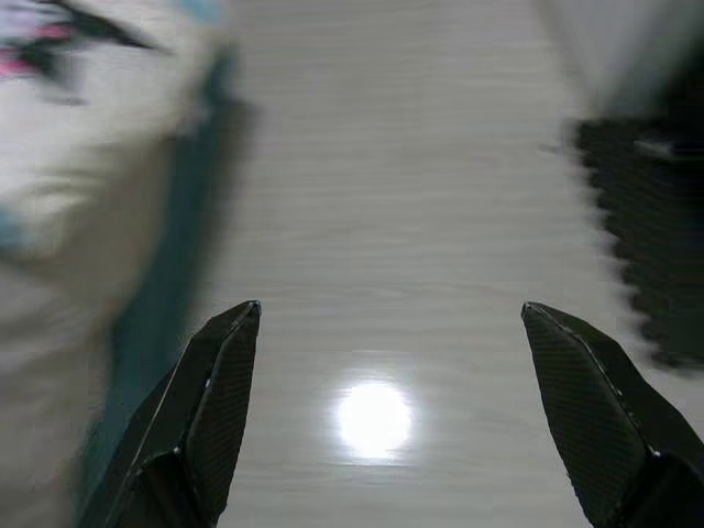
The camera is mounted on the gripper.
**For this image, determine the depth of the black foam mat at (649,243).**
86.9cm

**How far is point (41,440) away from the black foam mat at (649,243)?**
101.6cm

**Tell which is farther away: point (151,421) or point (616,220).**
point (616,220)

**From where the camera stands, is point (41,440) or point (204,68) closer?**
point (41,440)

**Point (516,257) is less than 200cm from camera, true? Return a boolean.**
true

**Depth estimate for point (645,325), please.**
80.2cm

**Work out how far point (138,53) is from the camera's viewpoint.**
61.8cm

